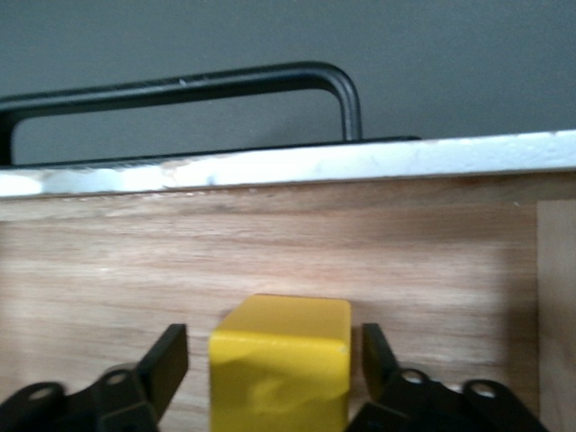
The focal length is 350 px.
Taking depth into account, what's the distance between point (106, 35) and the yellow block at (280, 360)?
29.0 cm.
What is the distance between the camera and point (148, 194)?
13.5 cm.
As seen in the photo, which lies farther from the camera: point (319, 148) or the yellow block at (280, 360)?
The yellow block at (280, 360).
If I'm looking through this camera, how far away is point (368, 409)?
8.8 cm.
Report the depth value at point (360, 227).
15.7 cm.
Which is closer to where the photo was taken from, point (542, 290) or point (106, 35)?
Point (542, 290).
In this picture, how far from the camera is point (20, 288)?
18.8 cm.
